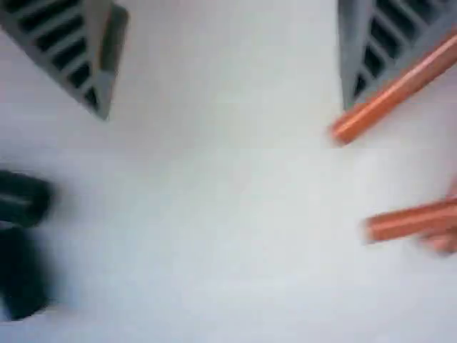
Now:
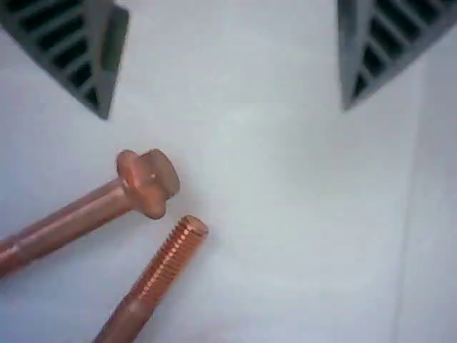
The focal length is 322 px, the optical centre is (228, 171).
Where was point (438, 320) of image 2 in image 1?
out of view
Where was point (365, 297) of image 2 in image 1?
out of view
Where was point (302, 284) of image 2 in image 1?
out of view
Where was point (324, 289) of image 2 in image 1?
out of view
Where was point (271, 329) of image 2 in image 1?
out of view
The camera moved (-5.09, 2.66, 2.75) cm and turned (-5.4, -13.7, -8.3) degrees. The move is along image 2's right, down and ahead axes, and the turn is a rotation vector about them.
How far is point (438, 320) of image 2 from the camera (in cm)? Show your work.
In image 1: out of view, so can't triangulate
Estimated depth ≈ 18.2 cm
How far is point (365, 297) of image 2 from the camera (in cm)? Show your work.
In image 1: out of view, so can't triangulate
Estimated depth ≈ 18.5 cm
